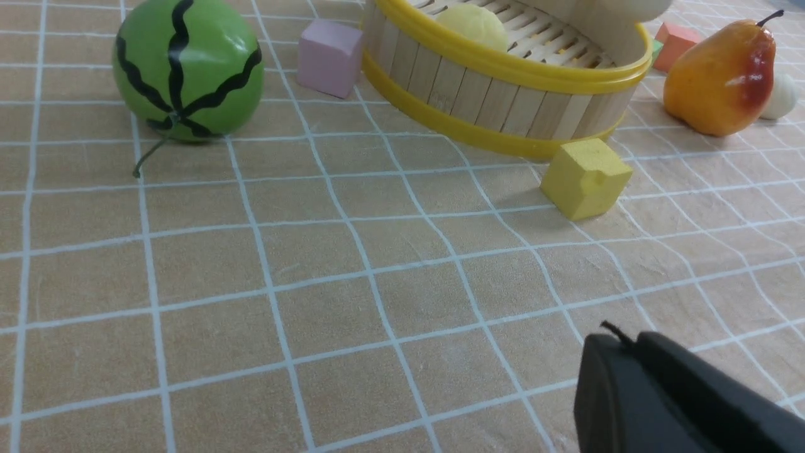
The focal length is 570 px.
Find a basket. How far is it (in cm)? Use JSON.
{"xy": [535, 98], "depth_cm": 35.3}
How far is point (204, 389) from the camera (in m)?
0.21
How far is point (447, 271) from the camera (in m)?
0.29
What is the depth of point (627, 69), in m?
0.37
